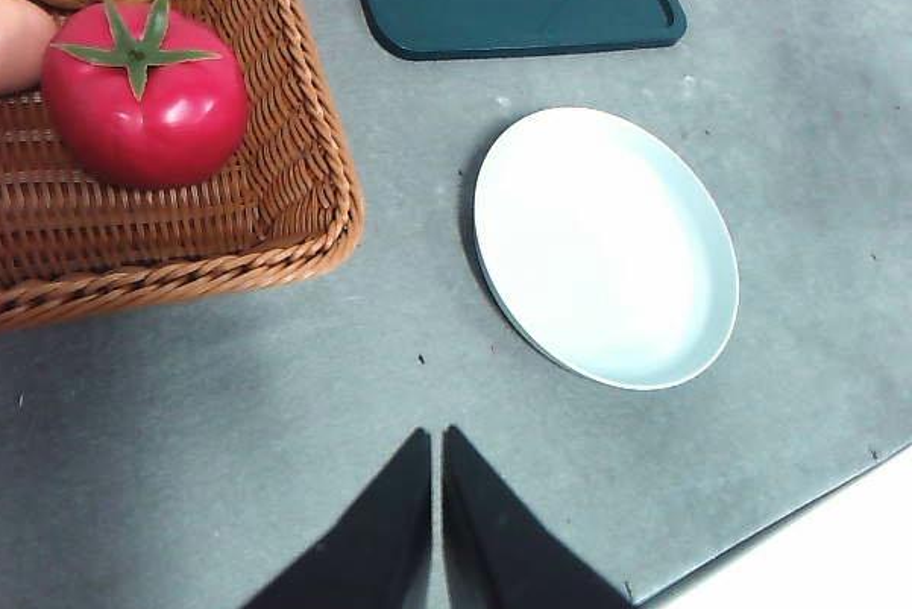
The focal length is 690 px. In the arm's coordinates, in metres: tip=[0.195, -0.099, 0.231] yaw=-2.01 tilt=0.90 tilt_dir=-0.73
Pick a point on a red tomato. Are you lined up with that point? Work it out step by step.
Red tomato: at (146, 97)
Spot straight below the gripper: (279, 569)
Error right in the image ~ -0.081 m
Error up in the image ~ 0.165 m
Image right, in the arm's axes = (cos(yaw), sin(yaw)) = (cos(-2.01), sin(-2.01)) = (-0.425, -0.905)
Image up, in the arm's axes = (-sin(yaw), cos(yaw)) = (0.905, -0.425)
Move = error right * image right + error up * image up = -0.081 * (-0.425, -0.905) + 0.165 * (0.905, -0.425) = (0.184, 0.003) m
Target = tip + move = (0.195, -0.099) + (0.184, 0.003) = (0.379, -0.096) m
Distance to move = sqrt(0.184**2 + 0.003**2) = 0.184 m
Lined up (within 0.02 m)? 0.184 >= 0.02, so no
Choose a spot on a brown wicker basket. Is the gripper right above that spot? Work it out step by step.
Brown wicker basket: at (298, 145)
Spot straight below the gripper: (279, 569)
Error right in the image ~ -0.017 m (as if seen from straight overhead; perspective puts the point's pixel right of the landing spot)
Error up in the image ~ 0.182 m
Image right, in the arm's axes = (cos(yaw), sin(yaw)) = (cos(-2.01), sin(-2.01)) = (-0.425, -0.905)
Image up, in the arm's axes = (-sin(yaw), cos(yaw)) = (0.905, -0.425)
Move = error right * image right + error up * image up = -0.017 * (-0.425, -0.905) + 0.182 * (0.905, -0.425) = (0.172, -0.062) m
Target = tip + move = (0.195, -0.099) + (0.172, -0.062) = (0.367, -0.161) m
Distance to move = sqrt(0.172**2 + (-0.062)**2) = 0.183 m
Lined up (within 0.02 m)? 0.183 >= 0.02, so no
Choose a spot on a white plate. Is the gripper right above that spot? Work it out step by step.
White plate: at (607, 249)
Spot straight below the gripper: (279, 569)
Error right in the image ~ 0.185 m
Error up in the image ~ 0.191 m
Image right, in the arm's axes = (cos(yaw), sin(yaw)) = (cos(-2.01), sin(-2.01)) = (-0.425, -0.905)
Image up, in the arm's axes = (-sin(yaw), cos(yaw)) = (0.905, -0.425)
Move = error right * image right + error up * image up = 0.185 * (-0.425, -0.905) + 0.191 * (0.905, -0.425) = (0.094, -0.249) m
Target = tip + move = (0.195, -0.099) + (0.094, -0.249) = (0.289, -0.348) m
Distance to move = sqrt(0.094**2 + (-0.249)**2) = 0.266 m
Lined up (within 0.02 m)? 0.266 >= 0.02, so no
